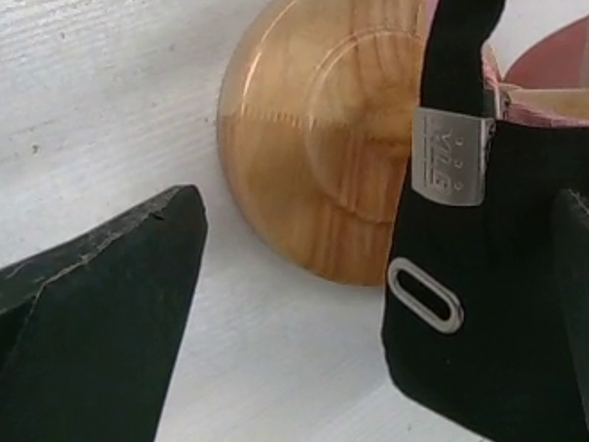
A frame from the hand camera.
In a horizontally flipped, selfie-style version of this photo, is the metal clasp at (450,160) on the right or left? Left
Moving the metal clasp at (450,160) away from the photo's centre by pulling: which side is the puller on, right or left? Right
